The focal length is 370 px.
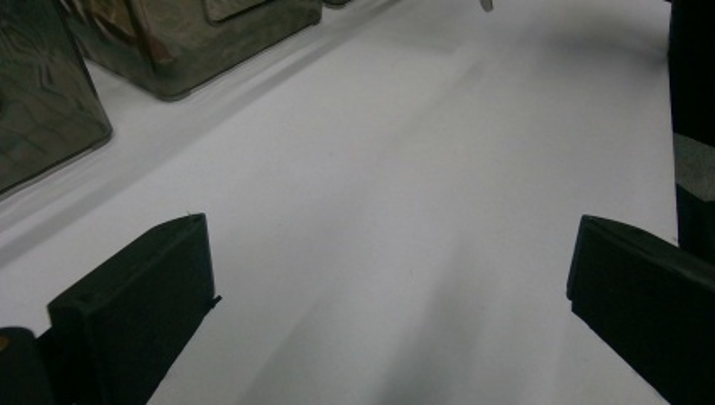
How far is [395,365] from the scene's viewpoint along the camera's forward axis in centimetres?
12.8

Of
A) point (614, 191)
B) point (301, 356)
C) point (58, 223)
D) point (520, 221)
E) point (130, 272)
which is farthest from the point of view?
point (614, 191)

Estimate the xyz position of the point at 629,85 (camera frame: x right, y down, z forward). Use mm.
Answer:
(215, -93, 287)

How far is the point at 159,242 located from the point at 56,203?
11.9 centimetres

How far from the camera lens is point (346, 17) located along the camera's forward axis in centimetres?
29.9

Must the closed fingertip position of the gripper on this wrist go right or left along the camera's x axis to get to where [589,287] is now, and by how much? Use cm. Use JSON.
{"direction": "right", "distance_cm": 3.8}

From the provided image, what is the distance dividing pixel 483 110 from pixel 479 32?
118 millimetres

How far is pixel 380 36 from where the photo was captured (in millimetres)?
286

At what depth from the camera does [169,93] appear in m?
0.198

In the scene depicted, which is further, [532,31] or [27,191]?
[532,31]

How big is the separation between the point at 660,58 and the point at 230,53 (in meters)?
0.366

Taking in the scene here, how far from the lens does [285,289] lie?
0.141 meters

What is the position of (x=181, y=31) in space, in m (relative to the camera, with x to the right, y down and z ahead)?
(-0.089, -0.086, 0.183)

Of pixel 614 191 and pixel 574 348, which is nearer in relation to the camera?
pixel 574 348

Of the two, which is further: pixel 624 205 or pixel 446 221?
pixel 624 205

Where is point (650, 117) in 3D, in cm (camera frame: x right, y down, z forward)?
(20.9, -6.1, 25.9)

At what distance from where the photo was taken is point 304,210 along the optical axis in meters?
0.167

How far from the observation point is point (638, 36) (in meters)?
0.353

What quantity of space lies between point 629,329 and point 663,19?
1.572ft

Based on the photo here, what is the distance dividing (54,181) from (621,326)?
20.6cm

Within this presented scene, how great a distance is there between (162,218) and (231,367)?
0.233ft

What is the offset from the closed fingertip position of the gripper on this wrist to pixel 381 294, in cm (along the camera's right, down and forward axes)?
(0.0, 2.9, 3.1)

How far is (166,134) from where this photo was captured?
0.611 ft

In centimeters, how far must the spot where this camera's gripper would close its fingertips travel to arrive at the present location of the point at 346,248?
4.7

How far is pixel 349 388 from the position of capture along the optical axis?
12.1 cm

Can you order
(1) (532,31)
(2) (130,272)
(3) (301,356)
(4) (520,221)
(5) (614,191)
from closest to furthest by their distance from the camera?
(2) (130,272), (3) (301,356), (4) (520,221), (5) (614,191), (1) (532,31)

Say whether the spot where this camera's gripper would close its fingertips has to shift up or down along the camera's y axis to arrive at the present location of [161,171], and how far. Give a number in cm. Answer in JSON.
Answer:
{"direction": "up", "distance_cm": 2.2}
